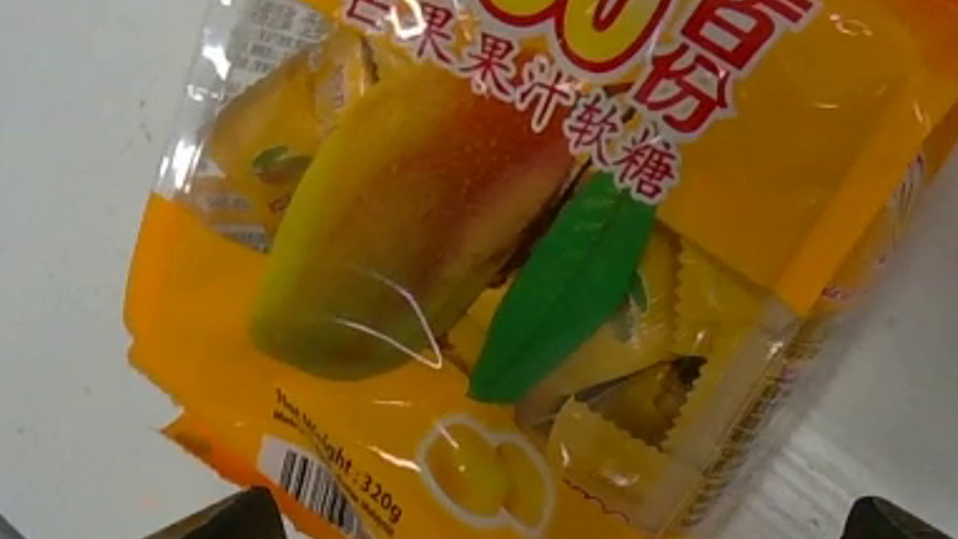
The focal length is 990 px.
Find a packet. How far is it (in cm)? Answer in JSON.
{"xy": [583, 86], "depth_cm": 16.4}
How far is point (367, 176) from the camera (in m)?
0.186
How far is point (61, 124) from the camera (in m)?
0.292
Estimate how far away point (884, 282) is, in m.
0.212
